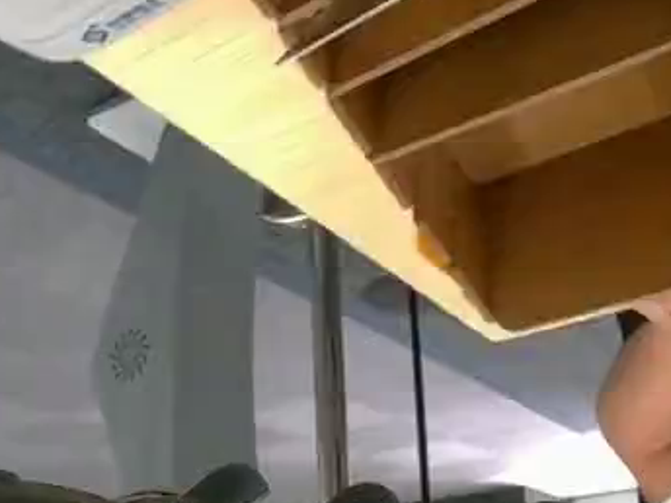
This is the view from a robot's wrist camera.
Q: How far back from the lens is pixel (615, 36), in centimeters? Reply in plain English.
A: Pixel (615, 36) is at a depth of 23.8cm.
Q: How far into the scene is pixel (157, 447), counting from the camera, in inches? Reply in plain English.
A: The distance between the lens and pixel (157, 447) is 53.8in.
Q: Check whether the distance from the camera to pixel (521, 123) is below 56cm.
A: yes
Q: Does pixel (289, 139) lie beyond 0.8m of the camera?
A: no
